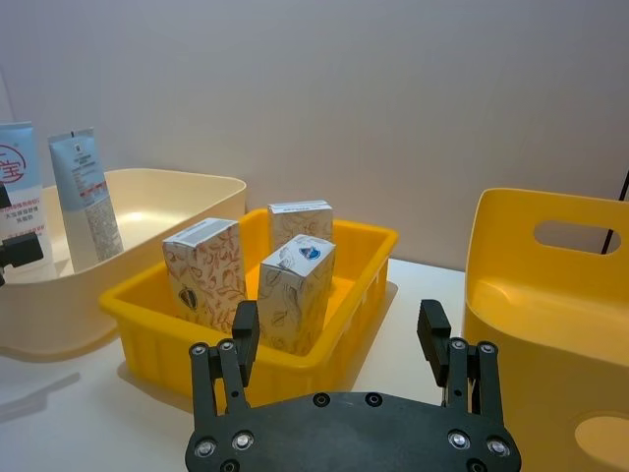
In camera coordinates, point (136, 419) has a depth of 27.3 cm.
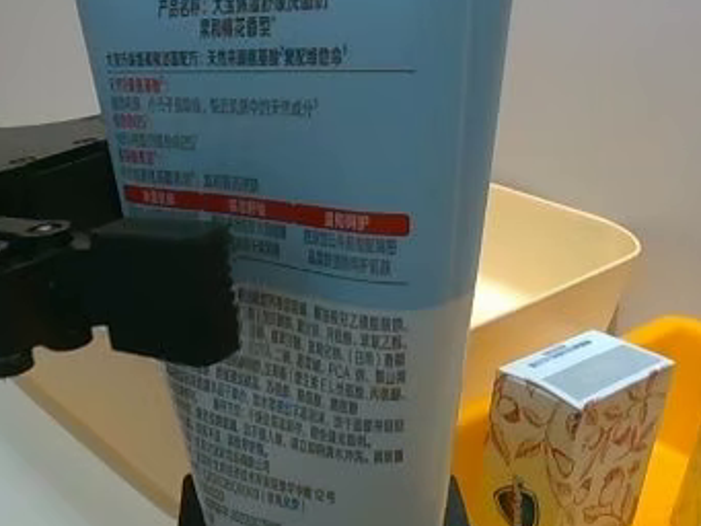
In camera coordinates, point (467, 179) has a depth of 11.1 cm.
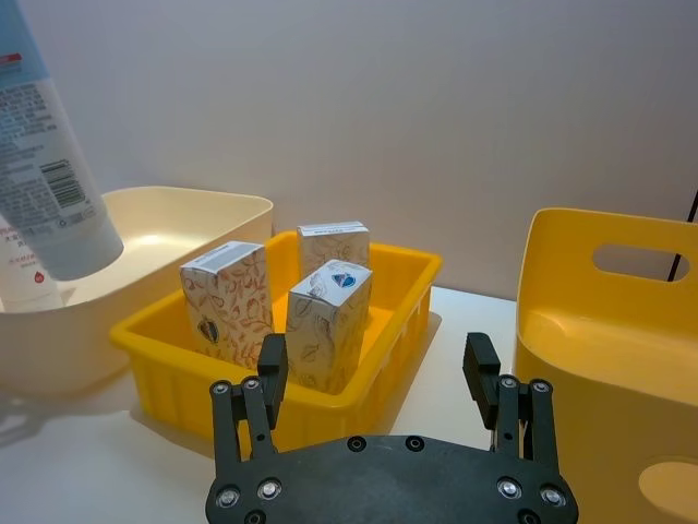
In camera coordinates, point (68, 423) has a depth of 30.4 cm.
